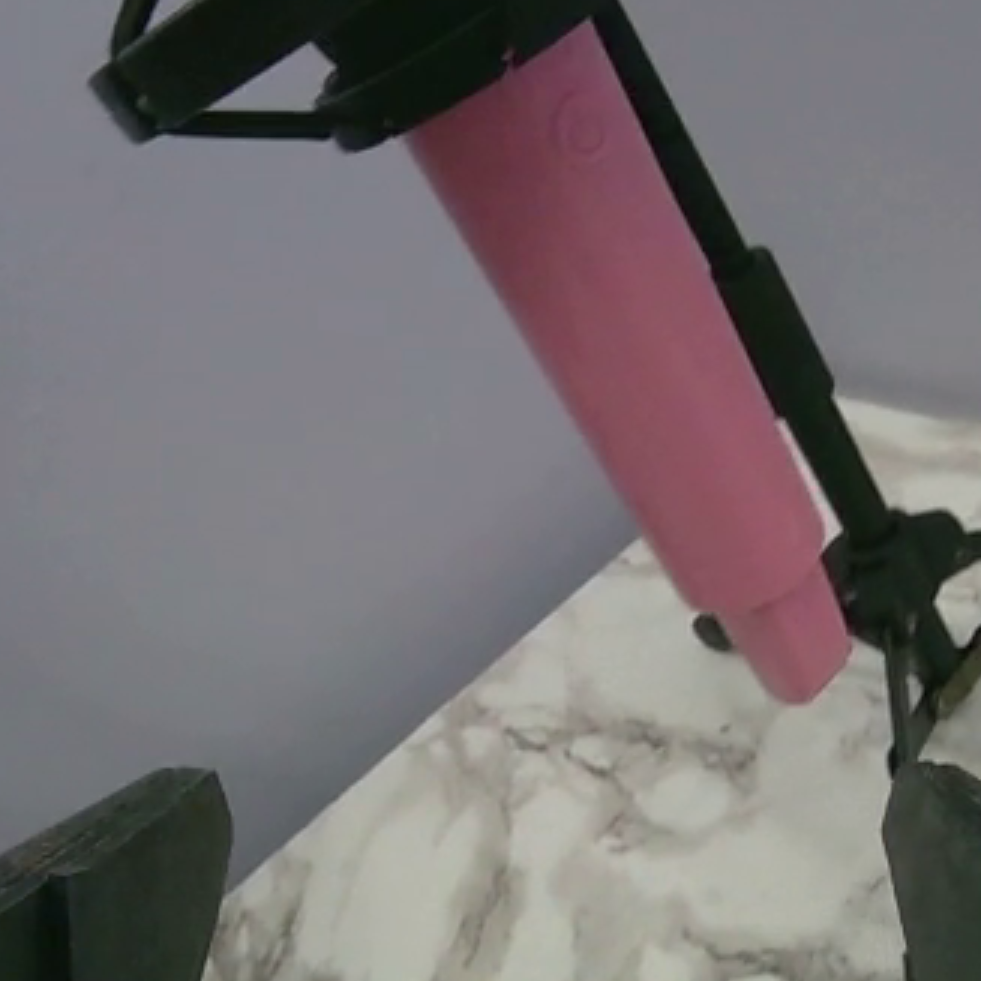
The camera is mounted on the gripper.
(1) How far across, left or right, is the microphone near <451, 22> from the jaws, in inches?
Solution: left by 0.5 in
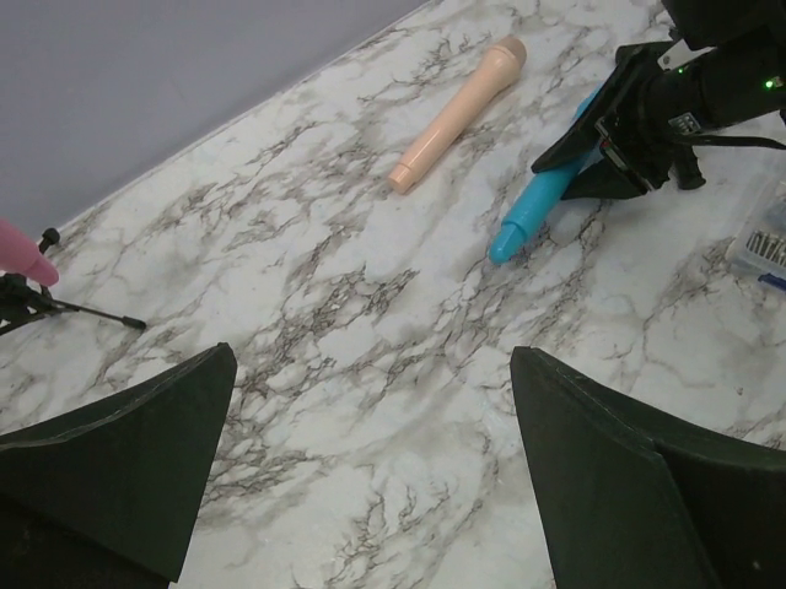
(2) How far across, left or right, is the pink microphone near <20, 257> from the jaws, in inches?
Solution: left by 11.6 in
